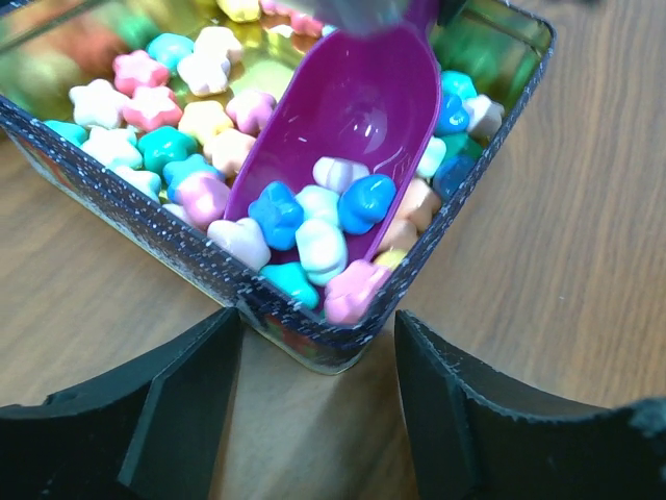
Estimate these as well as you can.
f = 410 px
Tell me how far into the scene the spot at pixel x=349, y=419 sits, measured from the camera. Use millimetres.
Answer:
about 143 mm
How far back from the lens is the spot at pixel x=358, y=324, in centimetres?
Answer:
about 10.8 cm
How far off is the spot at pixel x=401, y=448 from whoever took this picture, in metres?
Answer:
about 0.141 m
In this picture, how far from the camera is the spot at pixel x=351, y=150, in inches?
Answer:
about 6.8 in
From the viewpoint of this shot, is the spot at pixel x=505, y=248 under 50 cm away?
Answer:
yes
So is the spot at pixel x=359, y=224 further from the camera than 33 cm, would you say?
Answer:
no
